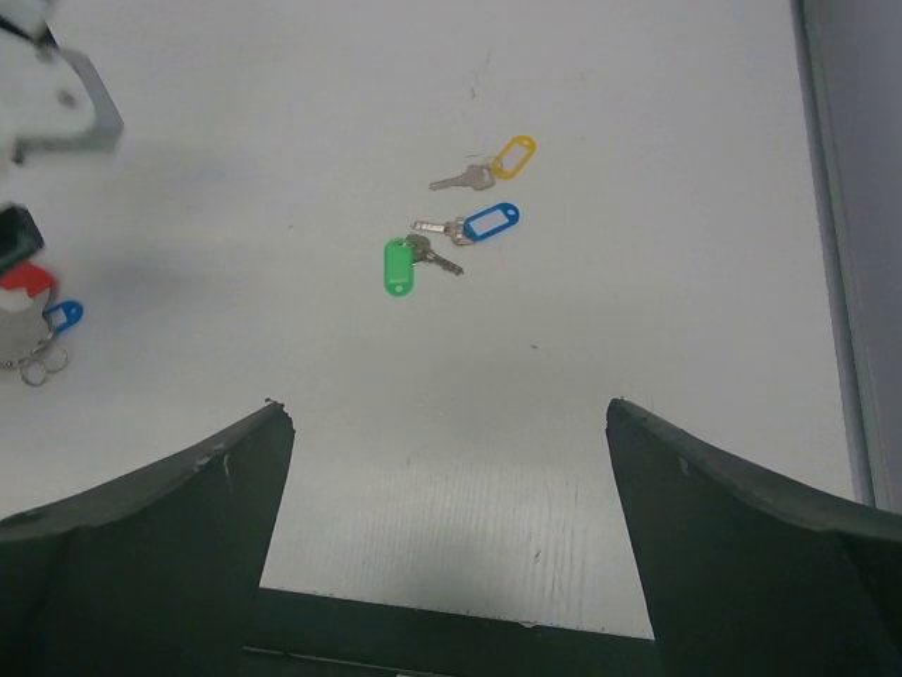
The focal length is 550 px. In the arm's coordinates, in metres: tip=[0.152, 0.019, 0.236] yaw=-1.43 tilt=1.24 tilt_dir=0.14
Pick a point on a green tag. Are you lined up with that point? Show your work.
Green tag: pixel (399, 250)
Where the gripper would land if lowered vertically: (446, 494)
Error right in the image ≈ -0.037 m
Error up in the image ≈ 0.181 m
Image right, in the arm's axes = (cos(yaw), sin(yaw)) = (cos(-1.43), sin(-1.43)) = (0.140, -0.990)
Image up, in the arm's axes = (-sin(yaw), cos(yaw)) = (0.990, 0.140)
Move = error right × image right + error up × image up = -0.037 × (0.140, -0.990) + 0.181 × (0.990, 0.140) = (0.174, 0.062) m
Target = tip + move = (0.152, 0.019) + (0.174, 0.062) = (0.326, 0.081) m
Distance to move = √(0.174² + 0.062²) = 0.185 m
Lined up (within 0.02 m)? 0.185 ≥ 0.02, so no
